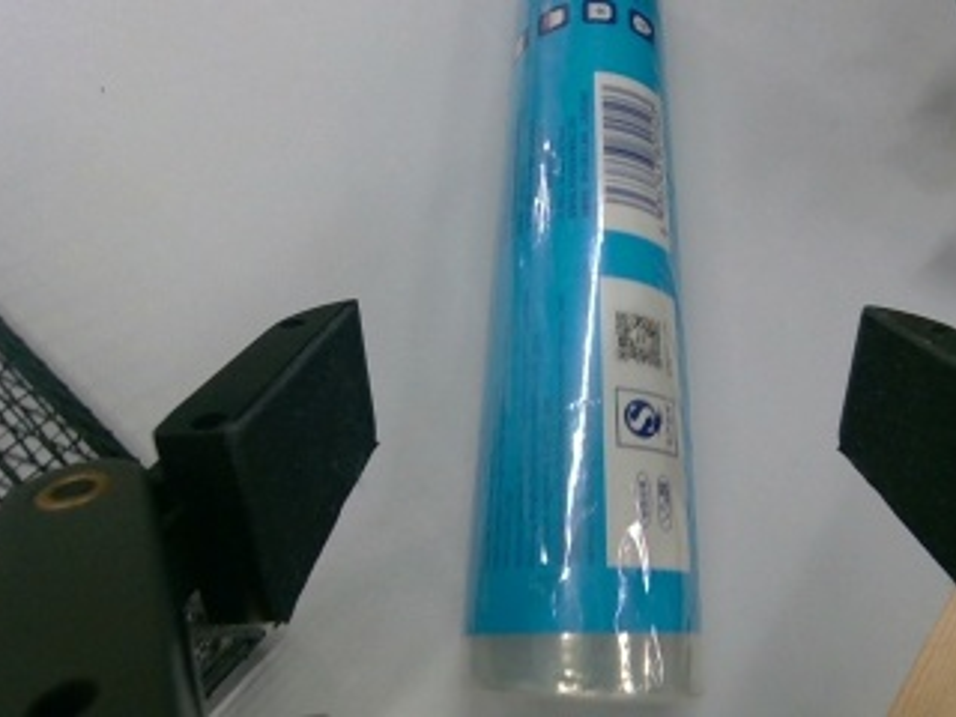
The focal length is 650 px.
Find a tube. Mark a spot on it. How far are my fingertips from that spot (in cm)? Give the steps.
Where the fingertips would meet: pixel (622, 370), depth: about 11.2 cm
Tube: pixel (590, 371), depth: about 16.6 cm
Forward = object depth - fingertip depth = 16.6 - 11.2 = 5.4 cm
Right of the fingertips: about -0.3 cm
Down from the fingertips: about 0.1 cm
Total distance = sqrt(forward^2 + right^2 + down^2) = sqrt(5.4^2 + (-0.3)^2 + 0.1^2) = 5.4 cm
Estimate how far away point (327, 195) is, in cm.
25.3
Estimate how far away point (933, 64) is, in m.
0.30
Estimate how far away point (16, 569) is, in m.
0.06
